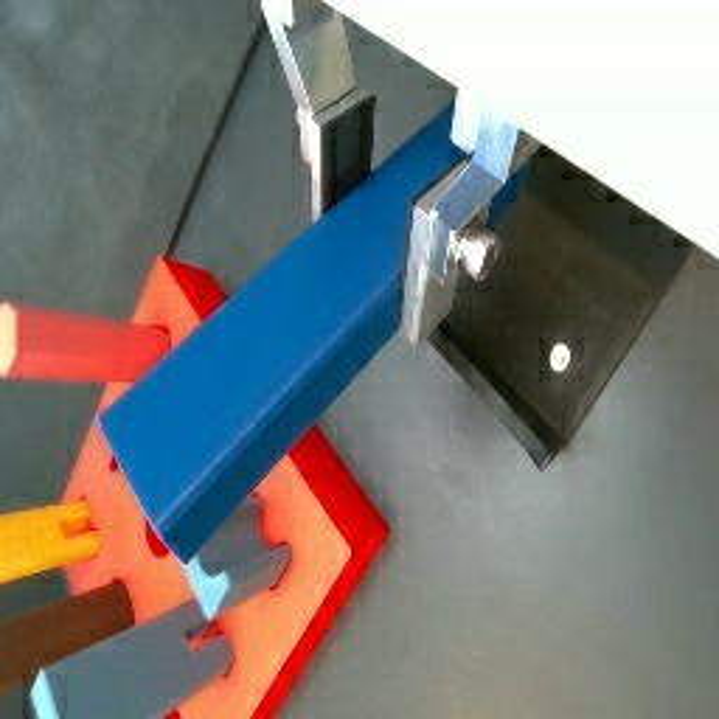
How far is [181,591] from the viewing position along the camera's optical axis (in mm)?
310

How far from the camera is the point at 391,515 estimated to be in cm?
28.5

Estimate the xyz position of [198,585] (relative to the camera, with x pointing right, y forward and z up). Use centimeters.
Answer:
(-8.1, 23.0, -8.8)

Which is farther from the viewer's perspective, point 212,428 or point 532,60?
point 212,428

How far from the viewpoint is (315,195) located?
14.6 centimetres

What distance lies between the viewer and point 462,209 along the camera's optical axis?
111 millimetres

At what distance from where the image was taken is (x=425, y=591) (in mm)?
271

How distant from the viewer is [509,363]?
24.4 cm

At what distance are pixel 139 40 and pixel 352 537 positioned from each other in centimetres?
32.8

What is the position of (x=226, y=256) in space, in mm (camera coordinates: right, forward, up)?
(-106, 372, 67)

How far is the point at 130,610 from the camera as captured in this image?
0.33 m

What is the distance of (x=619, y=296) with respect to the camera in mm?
219

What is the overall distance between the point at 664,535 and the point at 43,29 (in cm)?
47.7

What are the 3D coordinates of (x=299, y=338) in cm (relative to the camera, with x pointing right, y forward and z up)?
(-1.5, 12.7, 0.5)

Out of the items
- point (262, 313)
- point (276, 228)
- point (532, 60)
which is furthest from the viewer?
point (276, 228)

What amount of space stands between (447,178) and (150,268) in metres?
0.36

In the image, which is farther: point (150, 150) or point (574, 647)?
point (150, 150)

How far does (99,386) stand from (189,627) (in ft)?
0.80

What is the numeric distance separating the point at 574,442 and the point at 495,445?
0.04m

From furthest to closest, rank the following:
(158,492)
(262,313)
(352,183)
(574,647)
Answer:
(574,647) → (352,183) → (262,313) → (158,492)

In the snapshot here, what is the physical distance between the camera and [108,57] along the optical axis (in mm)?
344

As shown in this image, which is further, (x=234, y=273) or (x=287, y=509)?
(x=234, y=273)

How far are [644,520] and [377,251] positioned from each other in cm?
17.9
